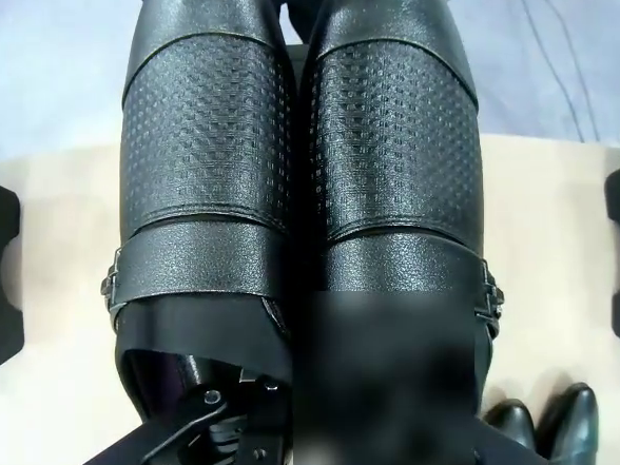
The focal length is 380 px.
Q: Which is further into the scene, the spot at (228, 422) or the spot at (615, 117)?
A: the spot at (615, 117)
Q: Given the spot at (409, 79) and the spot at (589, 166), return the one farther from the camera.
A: the spot at (589, 166)
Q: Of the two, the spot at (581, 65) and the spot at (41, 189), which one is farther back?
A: the spot at (581, 65)
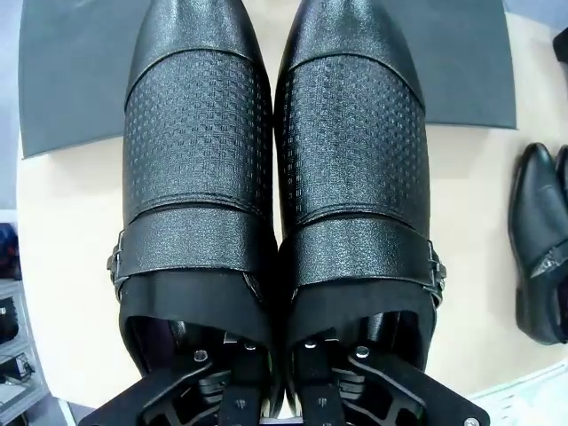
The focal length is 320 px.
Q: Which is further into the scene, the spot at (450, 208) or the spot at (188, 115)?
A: the spot at (450, 208)
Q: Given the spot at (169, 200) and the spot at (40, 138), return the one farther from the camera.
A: the spot at (40, 138)
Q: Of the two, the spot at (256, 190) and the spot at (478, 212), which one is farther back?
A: the spot at (478, 212)
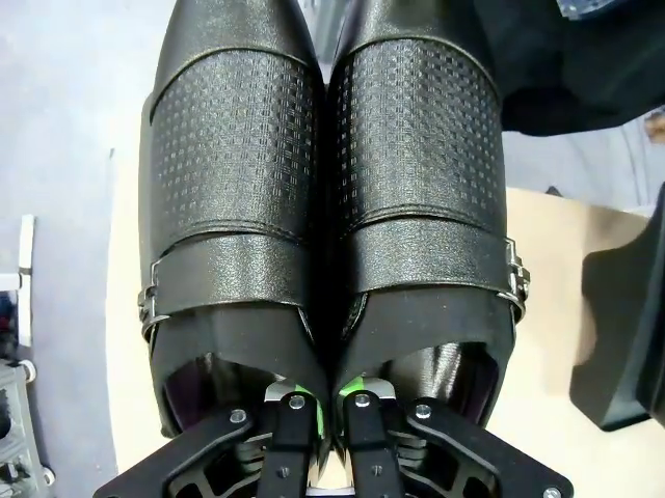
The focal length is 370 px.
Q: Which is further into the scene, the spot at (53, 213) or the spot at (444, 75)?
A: the spot at (53, 213)
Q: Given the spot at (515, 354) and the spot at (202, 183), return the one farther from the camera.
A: the spot at (515, 354)
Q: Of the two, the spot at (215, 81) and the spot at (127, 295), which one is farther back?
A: the spot at (127, 295)
